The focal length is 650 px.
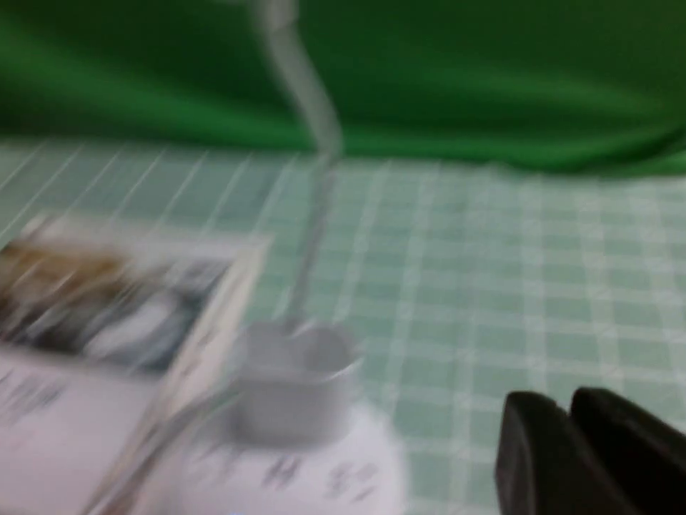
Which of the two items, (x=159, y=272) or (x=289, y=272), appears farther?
(x=289, y=272)

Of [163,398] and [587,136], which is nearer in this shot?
[163,398]

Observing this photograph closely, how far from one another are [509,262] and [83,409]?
34.1 centimetres

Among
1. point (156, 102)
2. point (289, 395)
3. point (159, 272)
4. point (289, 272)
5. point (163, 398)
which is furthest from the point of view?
point (156, 102)

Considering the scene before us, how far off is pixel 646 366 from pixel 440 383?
0.463 ft

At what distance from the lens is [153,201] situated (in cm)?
62.1

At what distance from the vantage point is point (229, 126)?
0.667m

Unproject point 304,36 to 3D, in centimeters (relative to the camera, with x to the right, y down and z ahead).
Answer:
(-3.6, -21.0, 62.0)

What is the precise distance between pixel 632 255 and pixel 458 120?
0.211 metres

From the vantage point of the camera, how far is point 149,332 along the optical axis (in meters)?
0.441

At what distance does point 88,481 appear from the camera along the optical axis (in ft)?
1.151

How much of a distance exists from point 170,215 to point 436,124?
0.277 meters

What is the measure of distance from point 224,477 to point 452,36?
0.439m

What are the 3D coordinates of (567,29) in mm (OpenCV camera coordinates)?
(198, -201, 586)

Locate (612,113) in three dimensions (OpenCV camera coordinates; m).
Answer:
(0.252, -0.135, 0.623)

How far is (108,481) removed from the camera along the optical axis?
354mm

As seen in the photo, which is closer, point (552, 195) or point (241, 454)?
point (241, 454)

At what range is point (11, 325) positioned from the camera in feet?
1.469

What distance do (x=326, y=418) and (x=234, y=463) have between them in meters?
0.059

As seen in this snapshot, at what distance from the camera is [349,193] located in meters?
0.622

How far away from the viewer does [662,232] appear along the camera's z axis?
0.560 m

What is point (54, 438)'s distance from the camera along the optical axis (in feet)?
1.224

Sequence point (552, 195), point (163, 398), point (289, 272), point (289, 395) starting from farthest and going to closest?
point (552, 195), point (289, 272), point (163, 398), point (289, 395)
